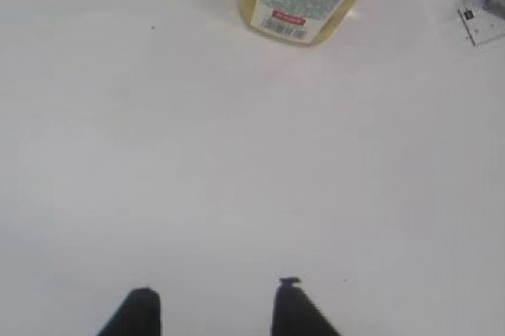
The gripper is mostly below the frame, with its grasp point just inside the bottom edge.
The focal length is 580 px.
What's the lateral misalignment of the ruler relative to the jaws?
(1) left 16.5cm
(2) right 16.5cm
2
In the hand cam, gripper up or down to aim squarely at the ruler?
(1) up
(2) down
1
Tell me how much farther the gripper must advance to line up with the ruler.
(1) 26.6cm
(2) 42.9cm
1
